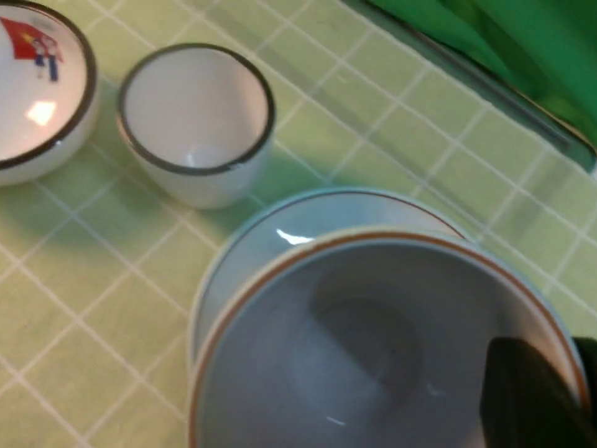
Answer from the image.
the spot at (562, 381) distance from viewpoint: 96 mm.
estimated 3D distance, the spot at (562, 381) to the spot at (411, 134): 288 mm.
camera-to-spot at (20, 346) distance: 304 mm.
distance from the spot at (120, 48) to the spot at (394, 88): 186 mm.
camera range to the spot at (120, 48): 391 mm.
